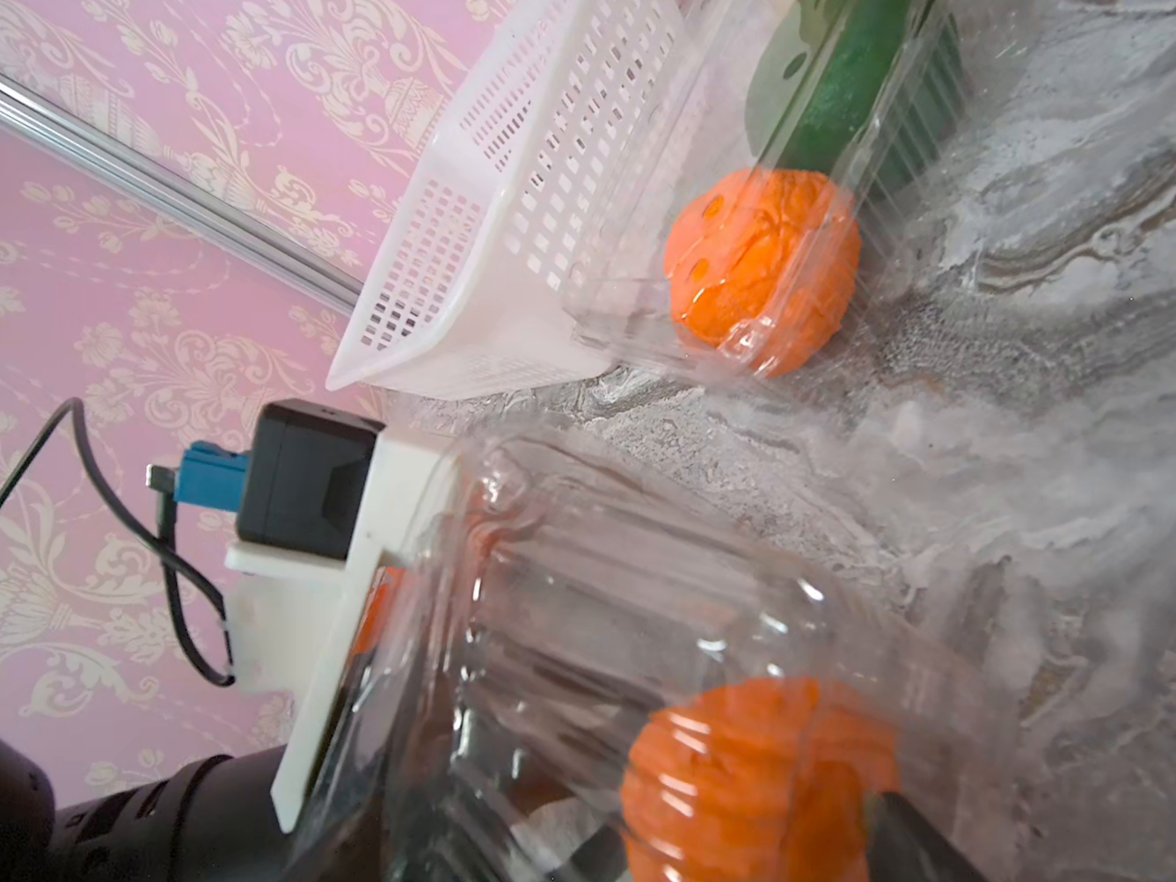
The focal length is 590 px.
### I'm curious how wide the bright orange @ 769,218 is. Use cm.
6.7 cm

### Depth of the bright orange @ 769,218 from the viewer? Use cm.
18.9 cm

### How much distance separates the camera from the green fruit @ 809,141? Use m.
0.196 m

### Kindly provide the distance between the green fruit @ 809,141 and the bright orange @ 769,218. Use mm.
32 mm

